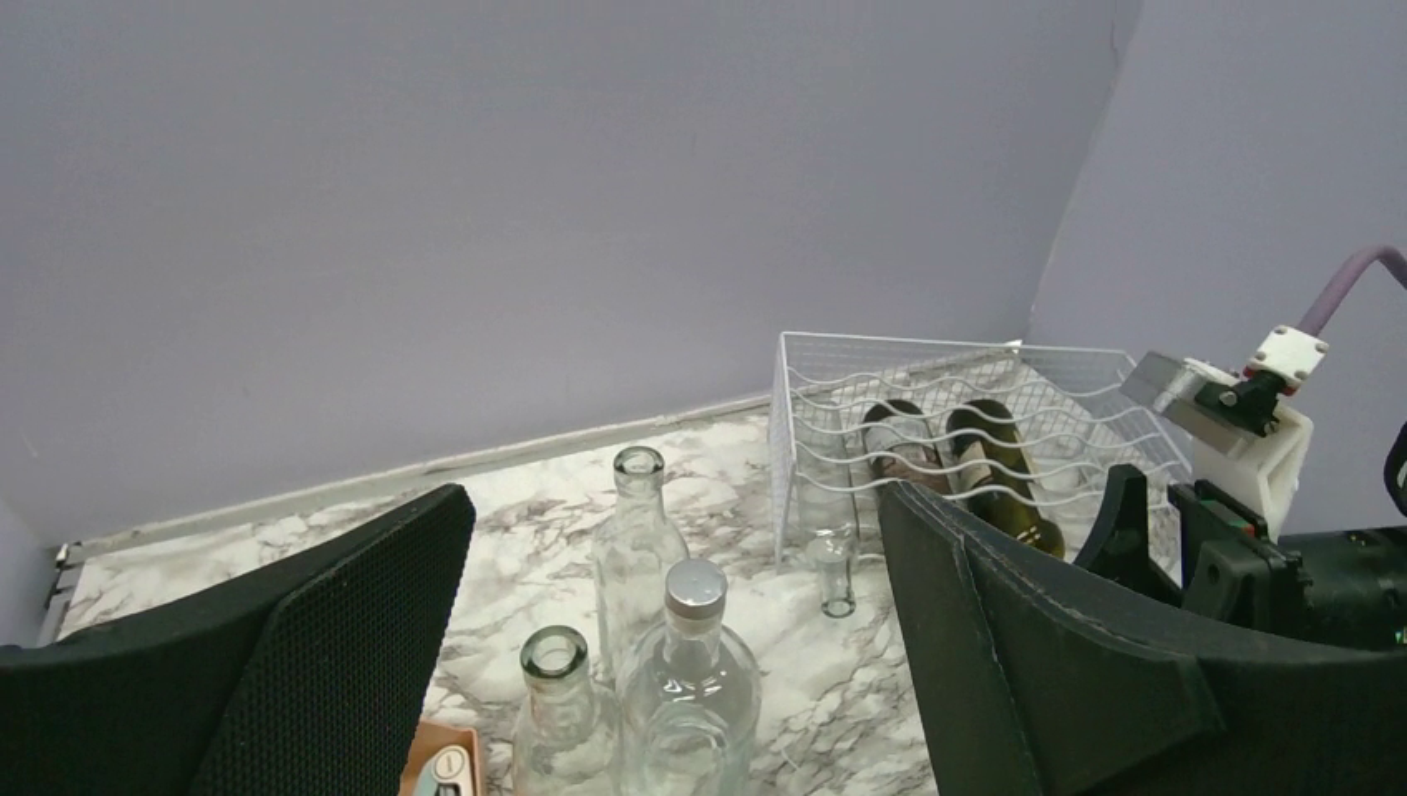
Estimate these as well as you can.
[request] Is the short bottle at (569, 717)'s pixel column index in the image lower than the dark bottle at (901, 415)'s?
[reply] yes
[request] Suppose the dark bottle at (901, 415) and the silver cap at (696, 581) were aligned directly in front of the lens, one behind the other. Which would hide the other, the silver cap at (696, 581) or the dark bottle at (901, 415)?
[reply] the silver cap
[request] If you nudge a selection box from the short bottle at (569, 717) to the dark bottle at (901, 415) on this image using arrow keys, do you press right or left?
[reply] right
